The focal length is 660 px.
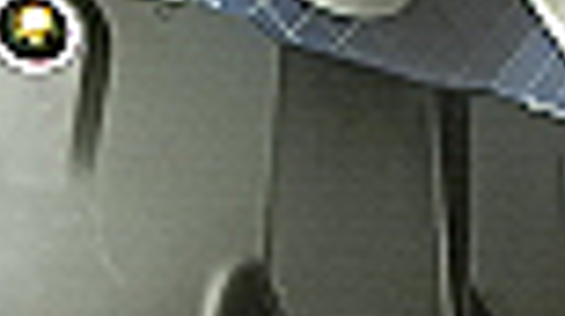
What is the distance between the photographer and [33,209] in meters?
0.432

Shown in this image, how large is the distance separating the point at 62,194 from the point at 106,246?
0.043m

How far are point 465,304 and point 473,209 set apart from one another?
0.275 ft

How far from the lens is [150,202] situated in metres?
0.459

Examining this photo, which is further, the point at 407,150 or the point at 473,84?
the point at 473,84

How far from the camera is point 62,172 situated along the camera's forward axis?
1.456 feet

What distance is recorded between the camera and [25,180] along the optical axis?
435 mm

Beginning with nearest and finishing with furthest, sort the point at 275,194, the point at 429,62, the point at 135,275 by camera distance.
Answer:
the point at 135,275 → the point at 275,194 → the point at 429,62

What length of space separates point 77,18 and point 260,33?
0.433 ft

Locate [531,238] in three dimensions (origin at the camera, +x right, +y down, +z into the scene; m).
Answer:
(0.229, 0.074, 0.581)

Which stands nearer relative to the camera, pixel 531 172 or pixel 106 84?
pixel 106 84

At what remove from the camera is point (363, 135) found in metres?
0.582

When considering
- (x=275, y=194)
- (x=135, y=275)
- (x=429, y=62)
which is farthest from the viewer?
(x=429, y=62)

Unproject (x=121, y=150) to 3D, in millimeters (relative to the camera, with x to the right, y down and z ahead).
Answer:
(-108, -4, 461)

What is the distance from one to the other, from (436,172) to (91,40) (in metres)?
0.313

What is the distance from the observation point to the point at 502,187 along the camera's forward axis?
0.578 m

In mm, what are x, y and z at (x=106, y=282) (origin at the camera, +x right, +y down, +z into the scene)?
(-113, 81, 435)

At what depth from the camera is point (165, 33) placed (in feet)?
1.615

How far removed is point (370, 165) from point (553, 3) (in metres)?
0.613

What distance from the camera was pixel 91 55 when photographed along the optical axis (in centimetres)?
46.5

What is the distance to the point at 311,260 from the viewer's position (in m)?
0.529

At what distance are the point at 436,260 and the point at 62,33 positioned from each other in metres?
0.349

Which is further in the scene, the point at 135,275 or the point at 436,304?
the point at 436,304
